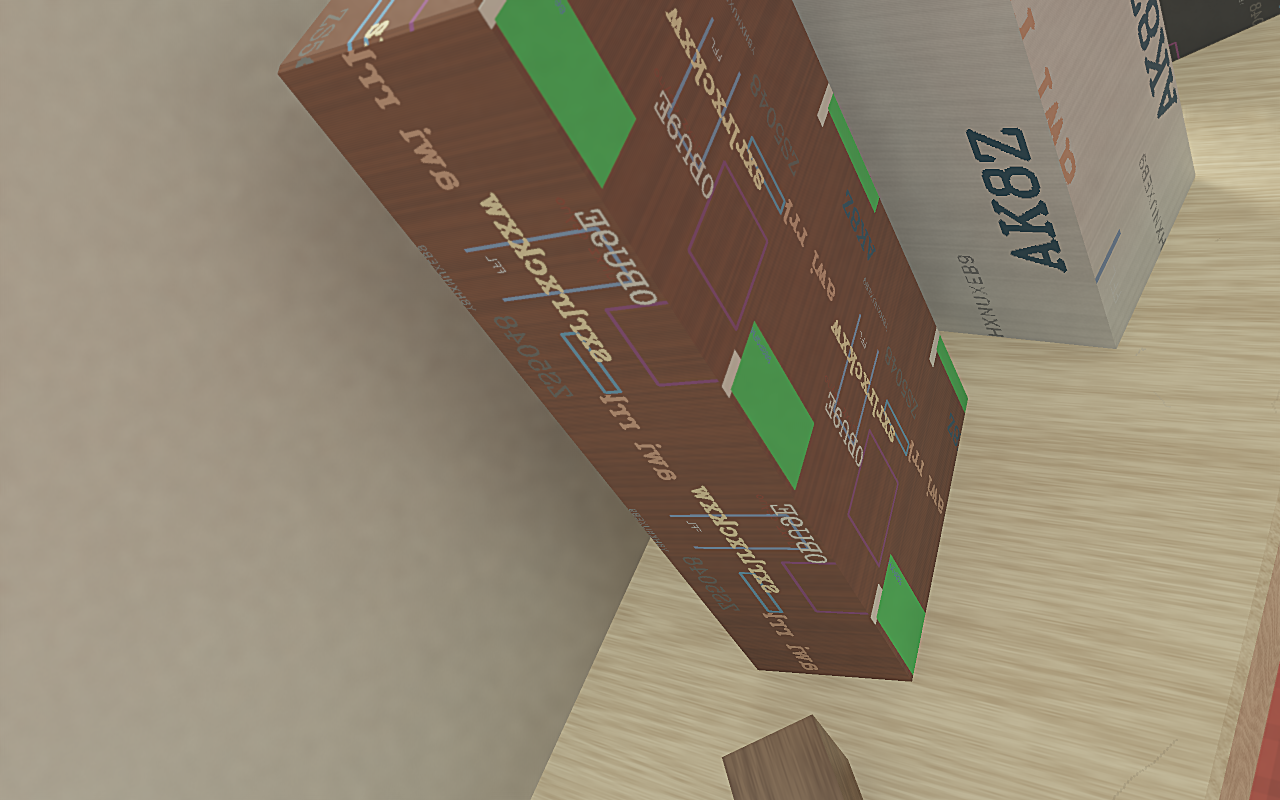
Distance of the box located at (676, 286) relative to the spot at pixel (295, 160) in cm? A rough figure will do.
9
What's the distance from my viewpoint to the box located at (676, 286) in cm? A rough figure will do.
19
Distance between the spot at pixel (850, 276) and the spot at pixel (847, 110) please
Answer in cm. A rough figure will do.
5
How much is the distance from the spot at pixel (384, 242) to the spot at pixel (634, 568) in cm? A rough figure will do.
12
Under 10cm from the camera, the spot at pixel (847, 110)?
No.
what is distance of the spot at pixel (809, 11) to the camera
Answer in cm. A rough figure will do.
26
